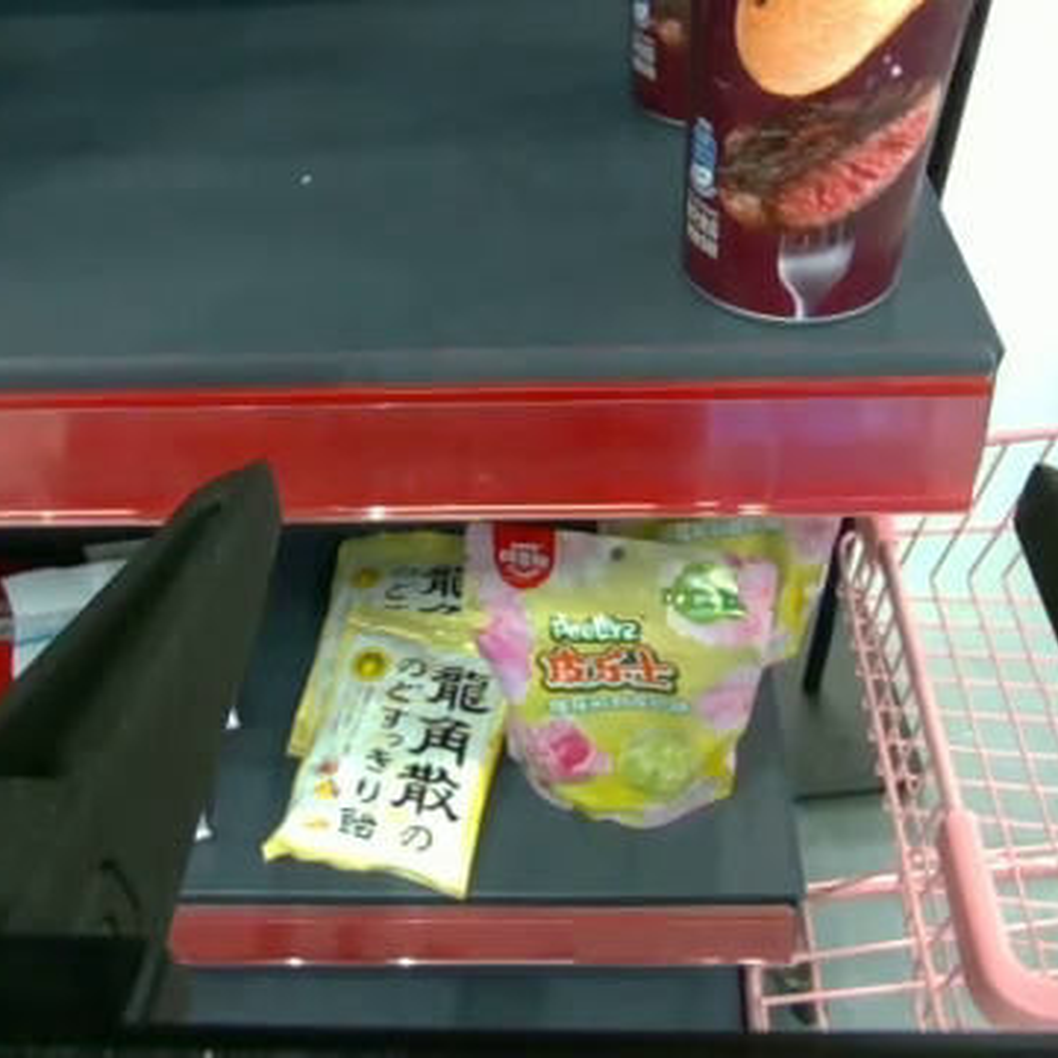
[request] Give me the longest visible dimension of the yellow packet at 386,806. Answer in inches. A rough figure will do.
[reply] 7 in
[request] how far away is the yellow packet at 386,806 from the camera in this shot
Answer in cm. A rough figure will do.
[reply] 60 cm
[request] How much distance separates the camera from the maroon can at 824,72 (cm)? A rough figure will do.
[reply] 23 cm
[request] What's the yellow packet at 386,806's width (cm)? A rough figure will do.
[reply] 12 cm
